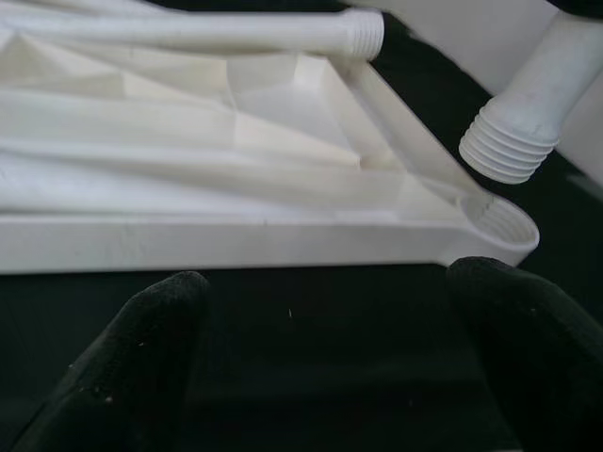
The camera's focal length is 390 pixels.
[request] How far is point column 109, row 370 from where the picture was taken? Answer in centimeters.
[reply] 6.0 cm
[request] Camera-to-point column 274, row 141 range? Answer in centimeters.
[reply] 25.4 cm
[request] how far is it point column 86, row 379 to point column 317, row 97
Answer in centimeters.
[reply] 35.7 cm
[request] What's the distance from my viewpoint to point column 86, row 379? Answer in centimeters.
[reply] 6.0 cm
